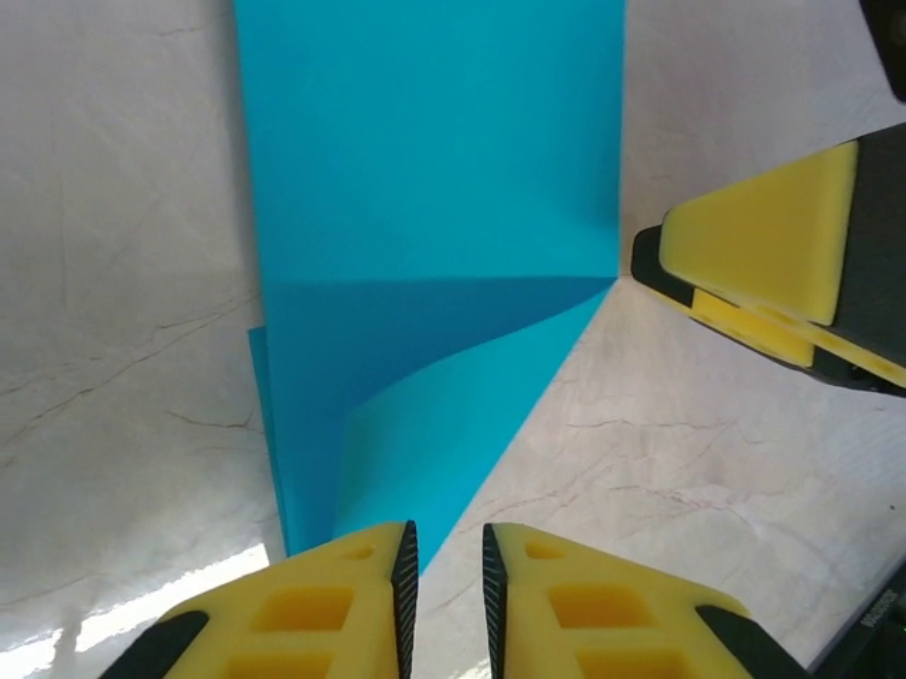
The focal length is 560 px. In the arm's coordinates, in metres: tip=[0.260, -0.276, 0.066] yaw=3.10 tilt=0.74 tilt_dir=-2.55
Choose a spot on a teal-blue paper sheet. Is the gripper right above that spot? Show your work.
Teal-blue paper sheet: pixel (435, 140)
Spot straight below the gripper: (326, 482)
Error right in the picture ~ 0.030 m
Error up in the picture ~ 0.085 m
Picture right, in the arm's axes = (cos(yaw), sin(yaw)) = (cos(3.10), sin(3.10)) = (-0.999, 0.042)
Picture up, in the arm's axes = (-sin(yaw), cos(yaw)) = (-0.042, -0.999)
Move = error right * picture right + error up * picture up = 0.030 * (-0.999, 0.042) + 0.085 * (-0.042, -0.999) = (-0.034, -0.084) m
Target = tip + move = (0.260, -0.276) + (-0.034, -0.084) = (0.226, -0.360) m
Distance to move = sqrt((-0.034)**2 + (-0.084)**2) = 0.091 m
Lined up (within 0.02 m)? 0.091 >= 0.02, so no
